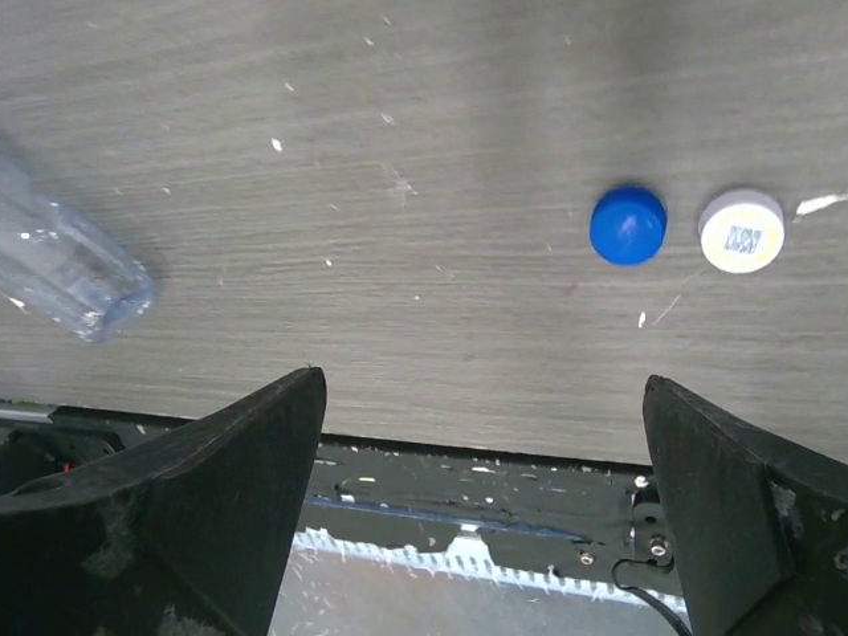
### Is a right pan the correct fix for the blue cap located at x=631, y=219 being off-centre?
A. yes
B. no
A

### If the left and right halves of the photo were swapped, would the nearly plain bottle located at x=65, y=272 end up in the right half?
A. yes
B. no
A

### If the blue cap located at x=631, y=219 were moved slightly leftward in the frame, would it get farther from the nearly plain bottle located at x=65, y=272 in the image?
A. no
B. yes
A

